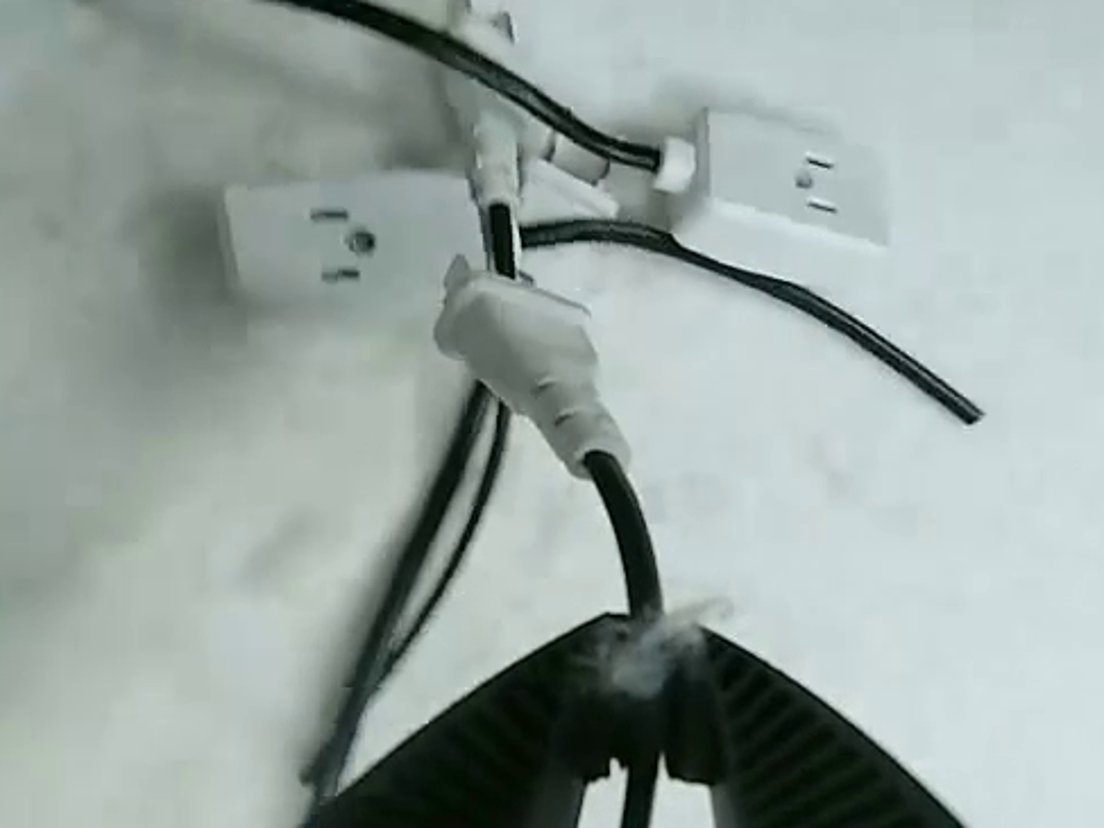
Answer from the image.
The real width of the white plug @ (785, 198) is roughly 0.04 m.
